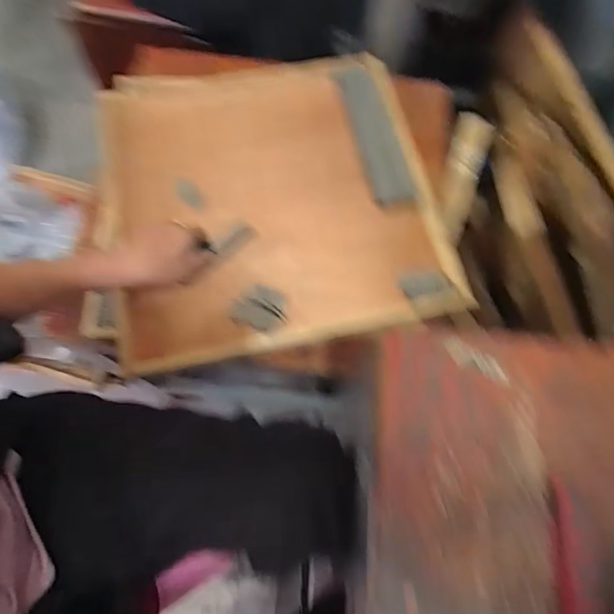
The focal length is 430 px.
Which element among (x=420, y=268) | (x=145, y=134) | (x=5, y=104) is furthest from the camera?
(x=5, y=104)

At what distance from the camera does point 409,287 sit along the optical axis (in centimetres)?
52.0

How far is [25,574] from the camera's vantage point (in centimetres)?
37.1

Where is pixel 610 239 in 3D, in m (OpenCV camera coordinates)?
(0.277, -0.062, 0.386)

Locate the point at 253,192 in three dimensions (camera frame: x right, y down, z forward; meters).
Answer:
(-0.073, -0.157, 0.586)

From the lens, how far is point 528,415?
0.289 metres

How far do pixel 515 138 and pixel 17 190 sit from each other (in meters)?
0.878

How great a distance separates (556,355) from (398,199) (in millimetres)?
317

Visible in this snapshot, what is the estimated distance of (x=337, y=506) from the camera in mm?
390

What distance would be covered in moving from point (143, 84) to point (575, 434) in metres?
0.688

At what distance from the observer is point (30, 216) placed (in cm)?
78.2

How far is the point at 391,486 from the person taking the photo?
10.93 inches

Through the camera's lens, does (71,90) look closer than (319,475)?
No

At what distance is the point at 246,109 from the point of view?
618 millimetres

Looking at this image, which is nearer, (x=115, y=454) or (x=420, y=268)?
(x=115, y=454)

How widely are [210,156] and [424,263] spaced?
1.070ft

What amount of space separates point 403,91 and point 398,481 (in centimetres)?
57.8

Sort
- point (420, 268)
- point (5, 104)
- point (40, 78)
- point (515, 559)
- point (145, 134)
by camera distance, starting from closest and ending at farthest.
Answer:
point (515, 559)
point (420, 268)
point (145, 134)
point (5, 104)
point (40, 78)

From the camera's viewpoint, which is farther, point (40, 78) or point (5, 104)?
point (40, 78)

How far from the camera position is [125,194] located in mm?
558

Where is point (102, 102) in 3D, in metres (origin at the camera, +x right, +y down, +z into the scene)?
(-0.293, -0.295, 0.613)

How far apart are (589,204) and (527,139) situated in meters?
0.159

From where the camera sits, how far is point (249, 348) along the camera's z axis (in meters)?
0.469
